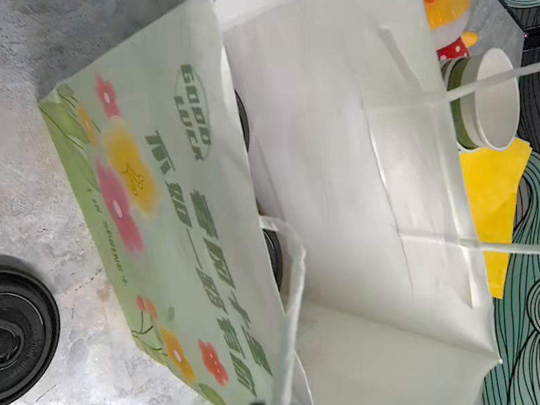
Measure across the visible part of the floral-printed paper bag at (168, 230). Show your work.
Actual size ≈ 19.7 cm
Opposite edges: (123, 42), (209, 401)
Size in the image = sqrt((209 - 123)^2 + (401 - 42)^2) = 369 px
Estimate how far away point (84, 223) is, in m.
0.371
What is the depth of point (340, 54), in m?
0.251
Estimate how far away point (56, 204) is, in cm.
35.8
